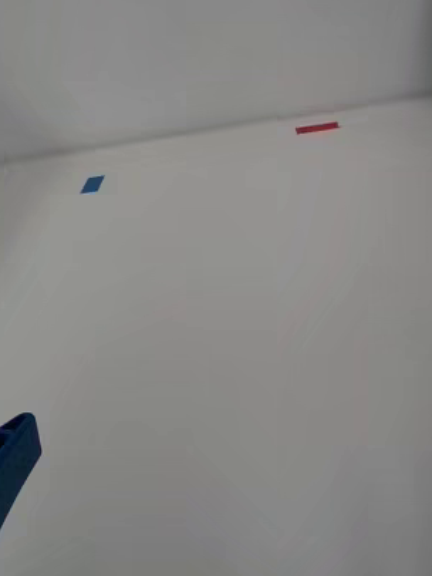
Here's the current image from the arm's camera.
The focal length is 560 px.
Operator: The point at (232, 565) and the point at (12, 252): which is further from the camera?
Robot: point at (12, 252)
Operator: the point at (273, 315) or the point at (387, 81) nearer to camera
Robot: point at (273, 315)
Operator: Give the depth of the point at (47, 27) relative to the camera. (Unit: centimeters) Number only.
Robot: 58.4
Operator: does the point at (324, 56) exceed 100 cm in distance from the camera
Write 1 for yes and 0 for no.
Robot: 0
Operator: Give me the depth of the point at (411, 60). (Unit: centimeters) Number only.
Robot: 58.3
